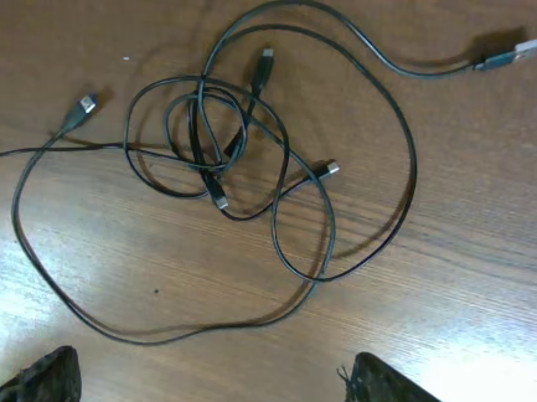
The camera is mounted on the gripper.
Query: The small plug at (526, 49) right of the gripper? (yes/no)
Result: Yes.
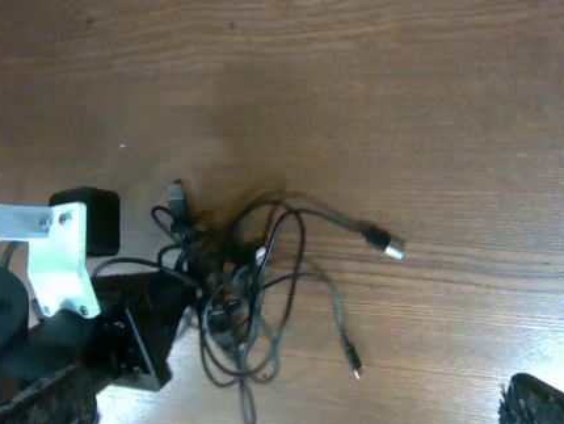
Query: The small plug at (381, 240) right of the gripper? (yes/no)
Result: Yes.
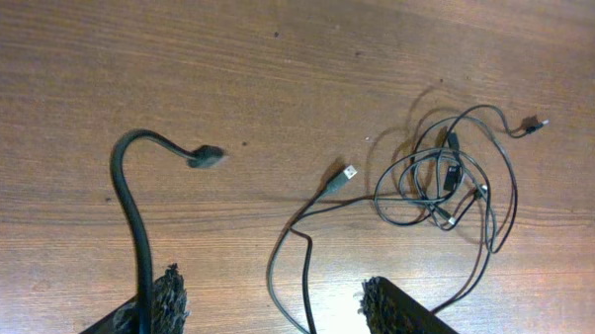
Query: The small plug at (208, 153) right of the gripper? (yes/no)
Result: No.
